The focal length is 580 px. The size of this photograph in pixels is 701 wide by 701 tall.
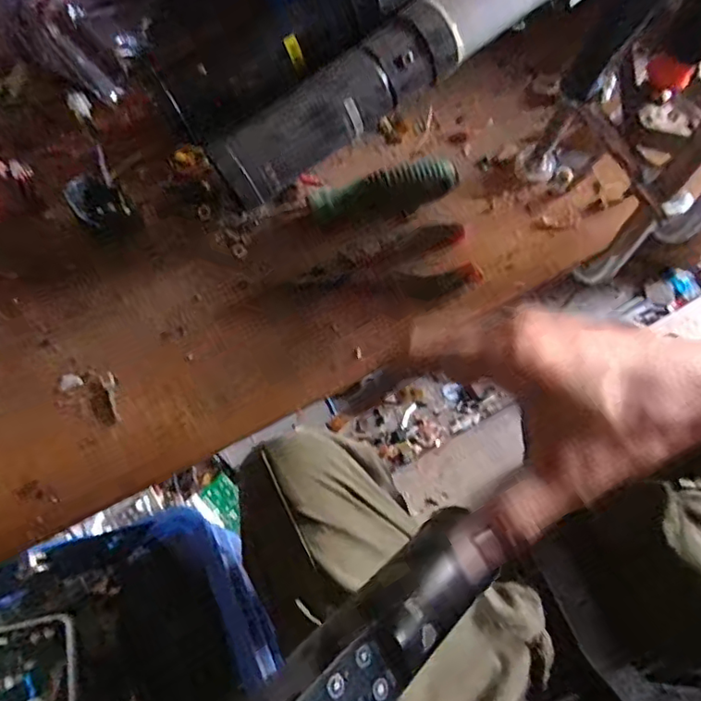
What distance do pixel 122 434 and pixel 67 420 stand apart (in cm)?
3.9

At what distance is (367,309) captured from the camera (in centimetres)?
40.8

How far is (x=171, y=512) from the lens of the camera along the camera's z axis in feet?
2.314

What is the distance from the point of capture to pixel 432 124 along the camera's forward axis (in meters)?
0.466

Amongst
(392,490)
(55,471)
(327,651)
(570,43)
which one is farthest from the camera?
(392,490)

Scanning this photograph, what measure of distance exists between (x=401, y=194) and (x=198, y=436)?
22.3 centimetres

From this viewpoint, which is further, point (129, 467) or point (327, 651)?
point (129, 467)

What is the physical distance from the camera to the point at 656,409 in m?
0.244

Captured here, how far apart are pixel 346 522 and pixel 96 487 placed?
0.230 meters

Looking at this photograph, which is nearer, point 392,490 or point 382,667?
point 382,667

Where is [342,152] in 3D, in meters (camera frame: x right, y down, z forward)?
(-0.006, -0.157, 0.460)

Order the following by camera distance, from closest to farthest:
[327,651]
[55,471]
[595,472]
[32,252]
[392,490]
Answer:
[595,472] < [327,651] < [55,471] < [32,252] < [392,490]

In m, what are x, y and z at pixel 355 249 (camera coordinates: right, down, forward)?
(0.004, -0.073, 0.416)

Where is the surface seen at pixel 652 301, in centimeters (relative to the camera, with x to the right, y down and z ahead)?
(62.5, -10.0, 119.9)

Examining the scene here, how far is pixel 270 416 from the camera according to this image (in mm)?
393

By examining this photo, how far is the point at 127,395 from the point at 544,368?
0.277m

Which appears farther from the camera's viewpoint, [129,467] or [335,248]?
[335,248]

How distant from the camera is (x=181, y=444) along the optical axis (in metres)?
0.384

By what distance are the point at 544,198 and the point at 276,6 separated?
10.94 inches

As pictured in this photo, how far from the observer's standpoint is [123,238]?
1.406ft

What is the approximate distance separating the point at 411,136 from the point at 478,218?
93 millimetres

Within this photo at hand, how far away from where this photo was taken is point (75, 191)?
0.412m

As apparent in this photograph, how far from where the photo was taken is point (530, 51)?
1.577ft
